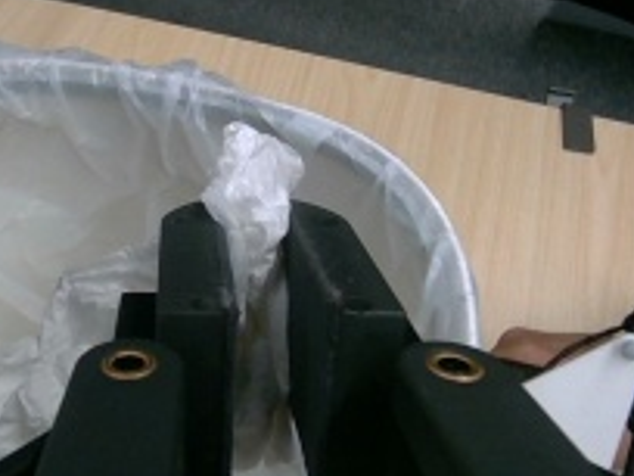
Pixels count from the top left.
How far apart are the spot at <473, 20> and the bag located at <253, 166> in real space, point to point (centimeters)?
~154 cm.
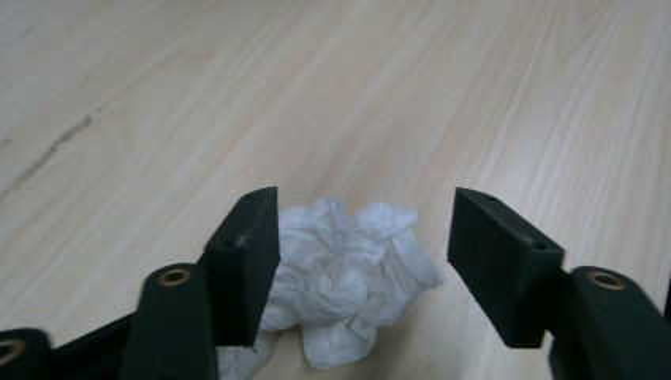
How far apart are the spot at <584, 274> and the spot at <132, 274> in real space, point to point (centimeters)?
~15 cm.
